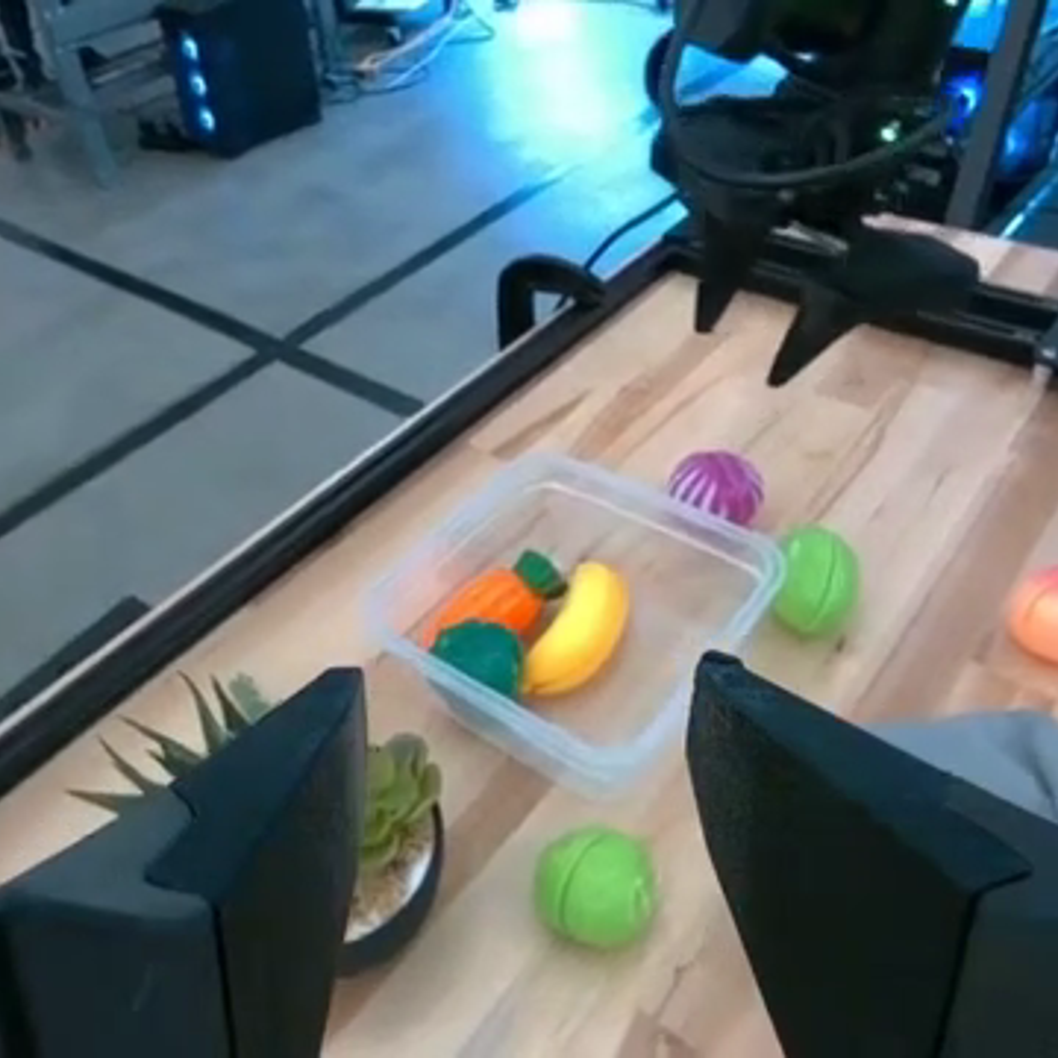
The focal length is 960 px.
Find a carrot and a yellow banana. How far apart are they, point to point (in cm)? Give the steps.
Carrot: pixel (504, 598), depth ~ 52.2 cm
Yellow banana: pixel (571, 650), depth ~ 50.4 cm
Gap across the image ~ 4.4 cm
Depth gap = 52.2 - 50.4 = 1.8 cm
Total distance = sqrt(gap across the image**2 + depth gap**2) = sqrt(4.4**2 + 1.8**2) = 4.8 cm
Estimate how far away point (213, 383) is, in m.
2.34
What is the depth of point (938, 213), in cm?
216.2
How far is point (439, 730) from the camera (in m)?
0.51
